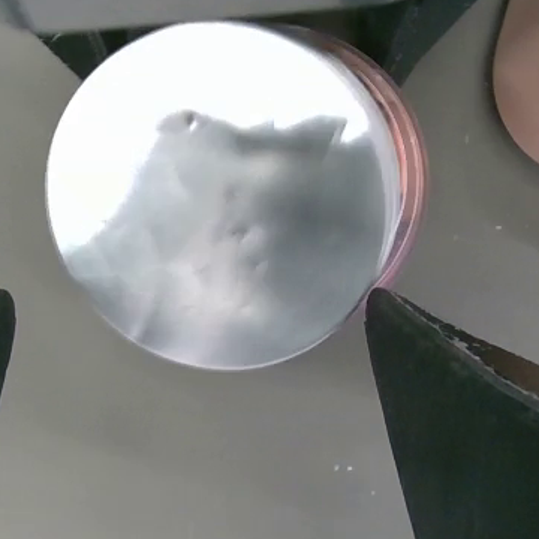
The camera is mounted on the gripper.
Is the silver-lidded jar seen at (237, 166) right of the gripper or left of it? right
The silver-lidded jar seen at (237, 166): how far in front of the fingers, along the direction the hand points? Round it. 0.01 meters
